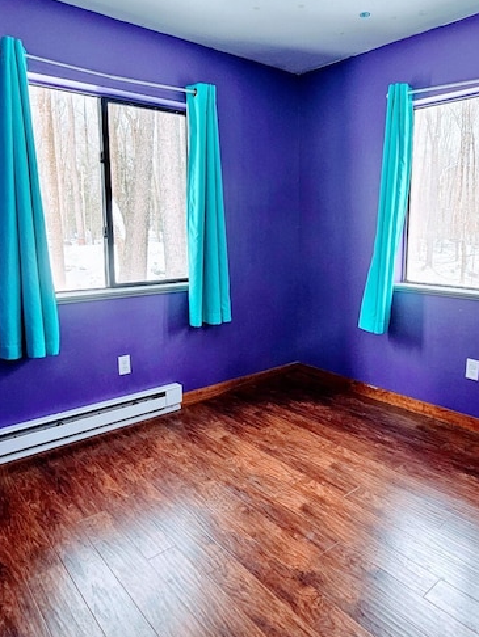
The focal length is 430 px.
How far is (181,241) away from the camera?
9.73ft

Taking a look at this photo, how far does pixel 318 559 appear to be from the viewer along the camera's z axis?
1.66 meters

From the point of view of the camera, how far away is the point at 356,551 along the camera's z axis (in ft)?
5.54

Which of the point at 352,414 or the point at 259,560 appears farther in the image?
the point at 352,414

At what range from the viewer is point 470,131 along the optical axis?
2403 mm

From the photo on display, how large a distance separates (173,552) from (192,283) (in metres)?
1.58

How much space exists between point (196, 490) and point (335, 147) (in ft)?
8.21

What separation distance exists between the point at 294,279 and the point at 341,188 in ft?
2.86

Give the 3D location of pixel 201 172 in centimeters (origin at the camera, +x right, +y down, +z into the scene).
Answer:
(-23, -96, 271)

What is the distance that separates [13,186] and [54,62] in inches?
29.1

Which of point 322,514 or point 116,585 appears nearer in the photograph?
point 116,585

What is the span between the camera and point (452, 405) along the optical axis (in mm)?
2646

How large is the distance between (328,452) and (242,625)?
1.10 m

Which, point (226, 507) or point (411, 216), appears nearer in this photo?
point (226, 507)

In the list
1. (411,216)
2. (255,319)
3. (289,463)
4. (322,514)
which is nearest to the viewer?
(322,514)

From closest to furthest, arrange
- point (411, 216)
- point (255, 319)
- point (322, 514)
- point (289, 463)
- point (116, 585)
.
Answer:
point (116, 585) → point (322, 514) → point (289, 463) → point (411, 216) → point (255, 319)

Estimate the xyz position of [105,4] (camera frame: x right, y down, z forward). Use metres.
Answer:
(-0.72, -1.72, 2.26)

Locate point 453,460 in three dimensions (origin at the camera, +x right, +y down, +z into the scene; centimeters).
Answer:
(114, 74, 226)

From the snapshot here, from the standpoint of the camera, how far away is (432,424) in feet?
8.76

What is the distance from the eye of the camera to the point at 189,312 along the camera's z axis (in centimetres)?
295

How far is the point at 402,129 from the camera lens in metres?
2.52

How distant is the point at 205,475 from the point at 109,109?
213cm

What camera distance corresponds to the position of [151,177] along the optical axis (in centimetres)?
275
